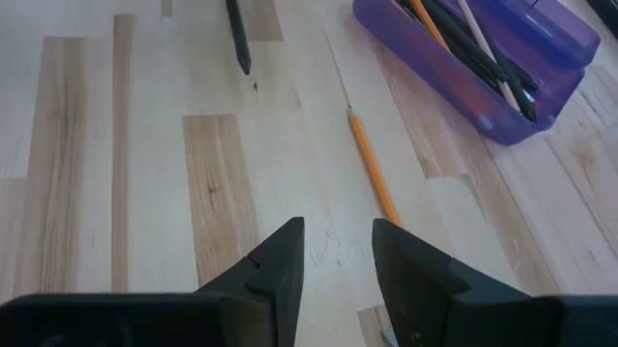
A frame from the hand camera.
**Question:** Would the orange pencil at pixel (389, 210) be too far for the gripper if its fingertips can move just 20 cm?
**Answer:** No

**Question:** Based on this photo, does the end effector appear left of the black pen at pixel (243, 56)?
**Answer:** No

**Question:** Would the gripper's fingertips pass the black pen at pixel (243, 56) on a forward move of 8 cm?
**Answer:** No

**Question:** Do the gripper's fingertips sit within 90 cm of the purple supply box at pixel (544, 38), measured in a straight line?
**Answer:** Yes

